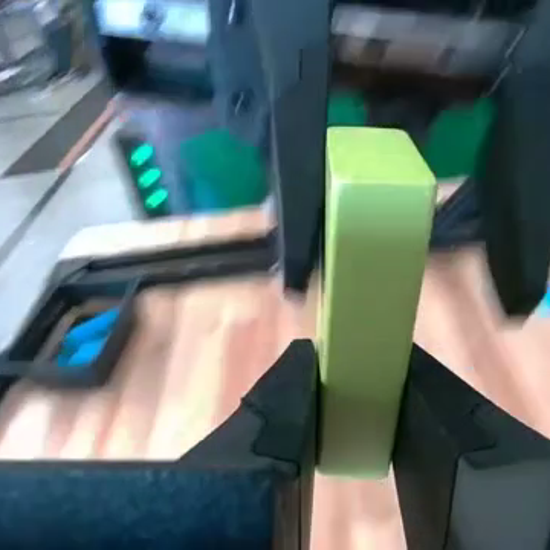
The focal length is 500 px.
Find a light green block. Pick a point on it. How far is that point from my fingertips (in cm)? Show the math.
Where the fingertips would meet: pixel (351, 366), depth ≈ 11.0 cm
Light green block: pixel (379, 174), depth ≈ 7.1 cm
Ahead = object depth - fingertip depth = 7.1 - 11.0 = -3.9 cm
Right of the fingertips ≈ 0.0 cm
Down from the fingertips ≈ -3.4 cm
Total distance = √(ahead² + right² + down²) = √((-3.9)² + 0.0² + (-3.4)²) = 5.2 cm
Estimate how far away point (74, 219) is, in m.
2.783
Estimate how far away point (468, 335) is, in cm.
53.7
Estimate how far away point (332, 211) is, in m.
0.072
